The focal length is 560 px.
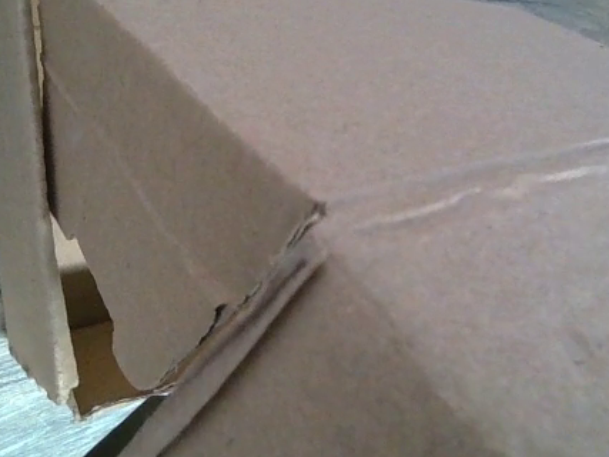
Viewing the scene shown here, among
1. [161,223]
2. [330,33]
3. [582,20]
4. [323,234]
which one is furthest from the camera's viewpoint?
[582,20]

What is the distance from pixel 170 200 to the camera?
75 millimetres

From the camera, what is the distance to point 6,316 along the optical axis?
147 millimetres

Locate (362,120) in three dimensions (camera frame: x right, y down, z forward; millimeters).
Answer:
(8, -14, 74)

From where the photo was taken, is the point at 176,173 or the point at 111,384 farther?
the point at 111,384

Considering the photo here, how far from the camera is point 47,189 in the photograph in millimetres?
114

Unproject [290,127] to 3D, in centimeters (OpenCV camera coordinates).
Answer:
(-0.2, -1.2, 6.6)

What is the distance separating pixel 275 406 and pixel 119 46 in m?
0.057

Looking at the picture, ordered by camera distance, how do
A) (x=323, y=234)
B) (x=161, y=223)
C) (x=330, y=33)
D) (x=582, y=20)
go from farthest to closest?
(x=582, y=20) > (x=330, y=33) > (x=161, y=223) > (x=323, y=234)

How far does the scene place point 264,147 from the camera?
0.199 feet

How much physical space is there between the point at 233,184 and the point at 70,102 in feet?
0.166

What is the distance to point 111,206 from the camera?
0.091 m

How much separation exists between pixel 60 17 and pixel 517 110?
81 millimetres

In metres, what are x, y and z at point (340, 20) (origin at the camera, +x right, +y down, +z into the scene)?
(0.007, -0.044, 0.117)

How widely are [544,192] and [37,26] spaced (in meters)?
0.092

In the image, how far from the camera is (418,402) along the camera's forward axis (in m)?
0.044

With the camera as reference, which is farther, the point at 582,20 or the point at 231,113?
the point at 582,20

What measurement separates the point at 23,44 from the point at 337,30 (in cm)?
6.0

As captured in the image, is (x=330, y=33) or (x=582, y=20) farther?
(x=582, y=20)

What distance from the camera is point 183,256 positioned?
7.3 centimetres

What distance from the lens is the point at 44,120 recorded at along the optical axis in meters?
0.108

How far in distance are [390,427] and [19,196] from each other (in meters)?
0.104

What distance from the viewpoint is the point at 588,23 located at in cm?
35.5
